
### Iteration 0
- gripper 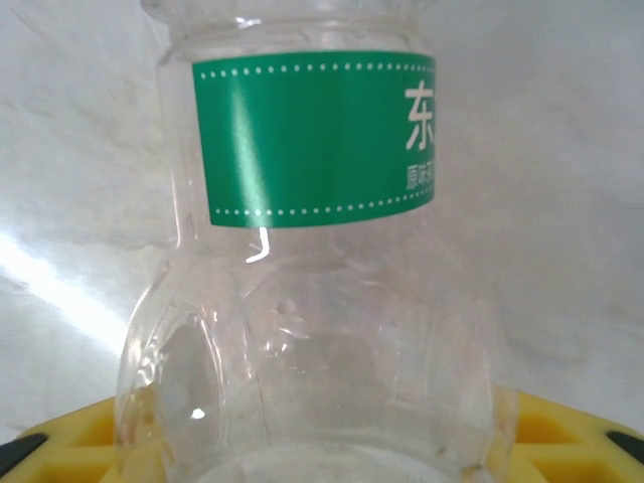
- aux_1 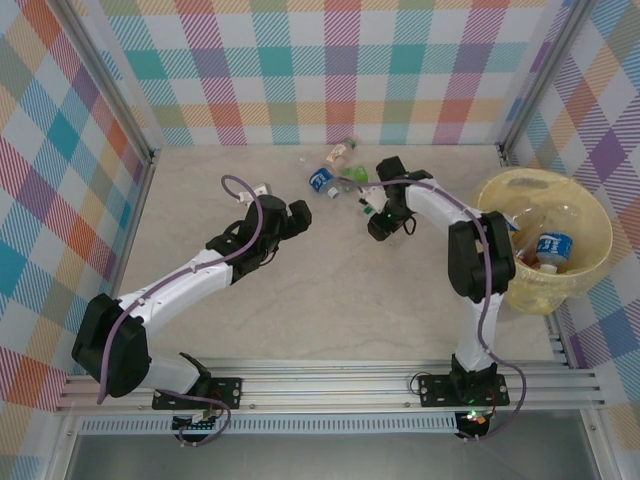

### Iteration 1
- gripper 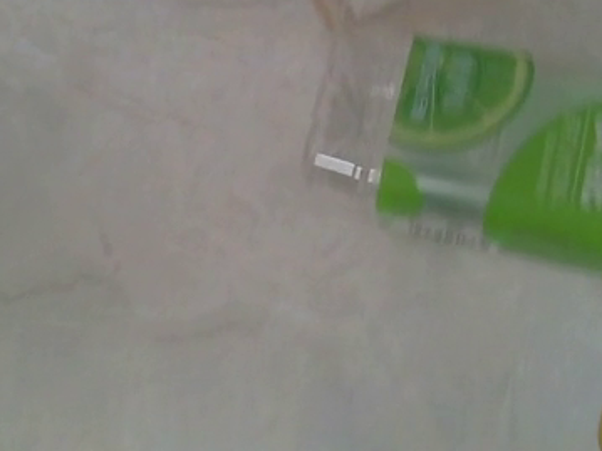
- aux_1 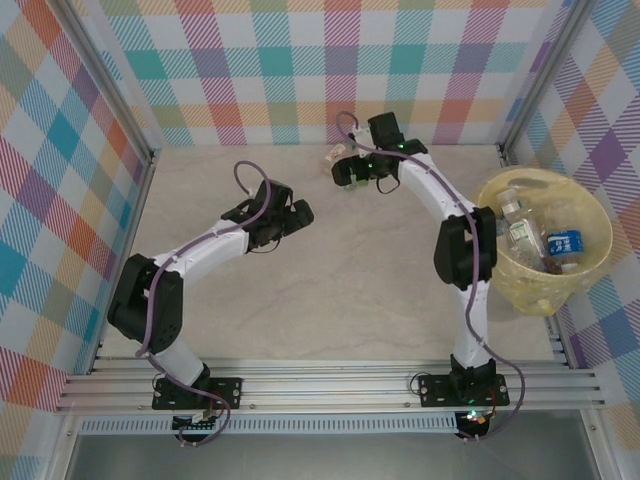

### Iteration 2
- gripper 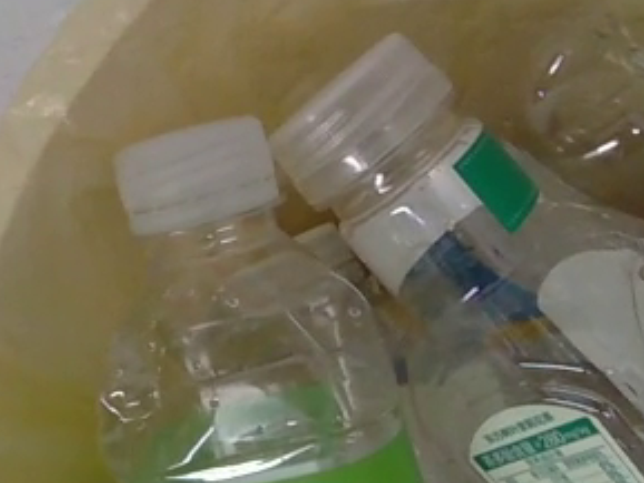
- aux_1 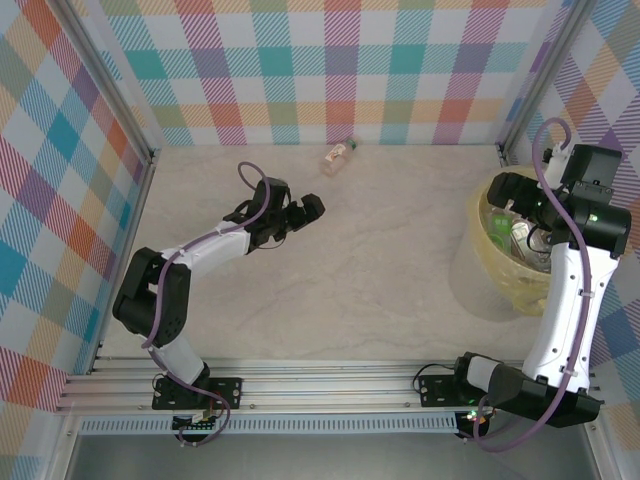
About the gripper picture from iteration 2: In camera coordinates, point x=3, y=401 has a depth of 0.163 meters.
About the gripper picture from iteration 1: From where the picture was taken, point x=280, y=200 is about 0.250 meters away.
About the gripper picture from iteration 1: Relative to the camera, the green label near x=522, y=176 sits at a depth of 0.183 meters.
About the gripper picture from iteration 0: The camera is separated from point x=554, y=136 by 0.128 meters.
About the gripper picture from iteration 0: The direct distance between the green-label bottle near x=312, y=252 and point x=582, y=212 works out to 0.093 meters.
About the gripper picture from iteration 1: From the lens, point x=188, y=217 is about 0.255 meters away.
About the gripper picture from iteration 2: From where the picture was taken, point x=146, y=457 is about 0.168 meters away.
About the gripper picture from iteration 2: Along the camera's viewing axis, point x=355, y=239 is 0.199 meters out.
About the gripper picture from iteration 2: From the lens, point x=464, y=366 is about 0.196 meters away.
